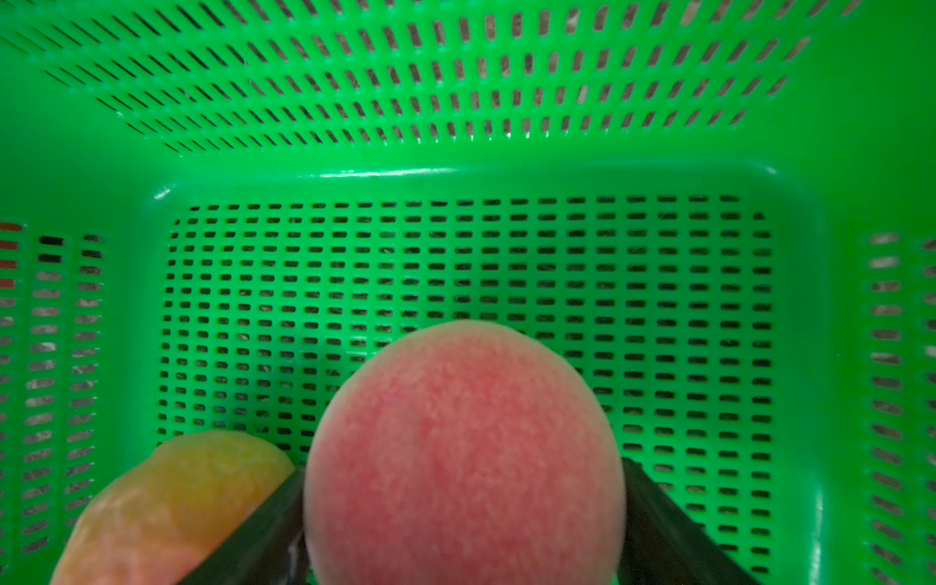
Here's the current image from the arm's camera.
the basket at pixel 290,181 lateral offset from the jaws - 9 cm to the left
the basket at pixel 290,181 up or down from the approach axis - up
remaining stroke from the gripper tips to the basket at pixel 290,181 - 10 cm
